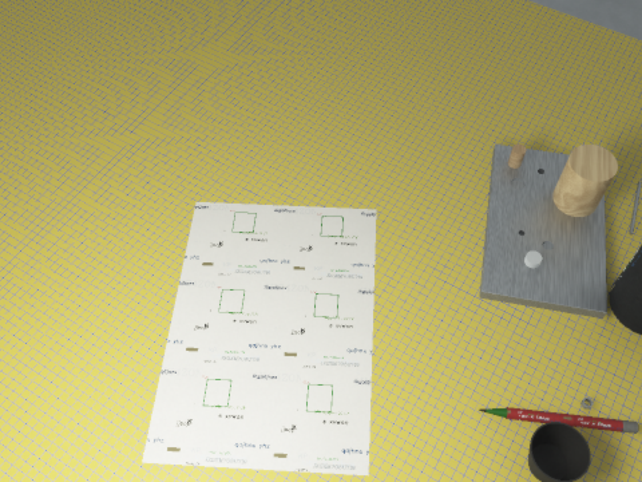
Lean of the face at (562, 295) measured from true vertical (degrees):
90 degrees
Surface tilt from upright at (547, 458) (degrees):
90 degrees
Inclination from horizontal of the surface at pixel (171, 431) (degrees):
0 degrees
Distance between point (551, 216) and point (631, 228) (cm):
9.2 centimeters
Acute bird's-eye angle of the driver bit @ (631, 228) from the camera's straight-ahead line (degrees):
24 degrees
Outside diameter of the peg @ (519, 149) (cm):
1.5 centimeters
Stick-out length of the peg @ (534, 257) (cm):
0.9 centimeters
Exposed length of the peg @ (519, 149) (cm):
2.6 centimeters
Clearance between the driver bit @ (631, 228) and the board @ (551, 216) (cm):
3.0 centimeters
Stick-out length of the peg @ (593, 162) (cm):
6.5 centimeters
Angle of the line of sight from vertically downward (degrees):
32 degrees
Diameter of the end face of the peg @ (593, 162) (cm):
5.0 centimeters
